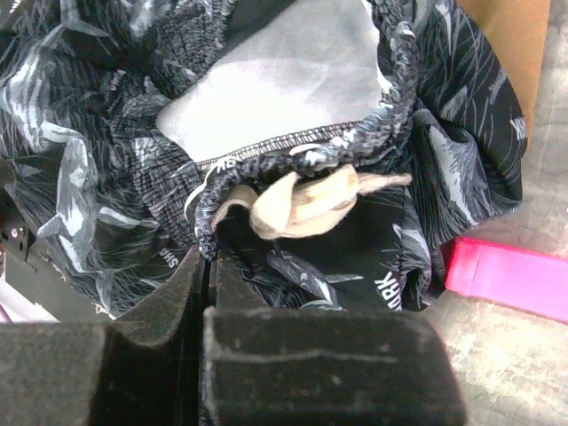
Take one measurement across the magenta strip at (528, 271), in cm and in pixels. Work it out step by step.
Physical size ≈ 2.7 cm
Edge pixels: (519, 309), (534, 251)
Size in pixels = √((534 - 519)² + (309 - 251)²) = 60 px
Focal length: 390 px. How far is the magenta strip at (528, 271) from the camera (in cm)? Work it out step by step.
Distance = focal length × physical size / size in pixels = 390 × 2.7 / 60 = 17.6 cm
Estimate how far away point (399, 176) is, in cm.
15.9
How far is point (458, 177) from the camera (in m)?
0.149
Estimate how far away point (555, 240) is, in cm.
17.1
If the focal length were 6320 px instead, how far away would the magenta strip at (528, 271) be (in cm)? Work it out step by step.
Distance = focal length × physical size / size in pixels = 6320 × 2.7 / 60 = 284.4 cm
